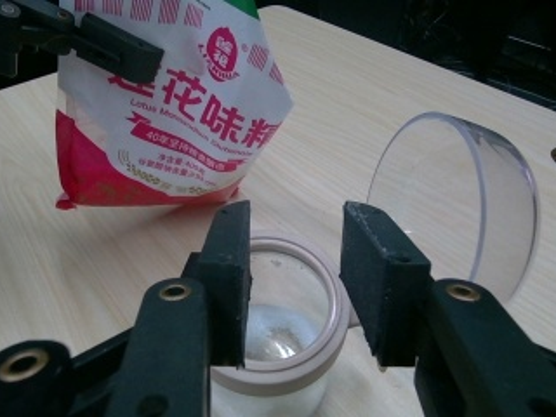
closer to viewer the spot at pixel (x=476, y=23) vs the spot at pixel (x=395, y=259) ... the spot at pixel (x=395, y=259)
sensor-to-spot at pixel (x=529, y=205) distance ... 105mm
the spot at pixel (x=476, y=273)/the spot at pixel (x=75, y=364) closer to camera ... the spot at pixel (x=75, y=364)
the spot at pixel (x=289, y=165) distance from viewpoint ... 381mm
Euclidean distance the spot at pixel (x=529, y=205) to the spot at pixel (x=289, y=165) ... 286mm
the spot at pixel (x=14, y=143) distance to camera ... 395mm
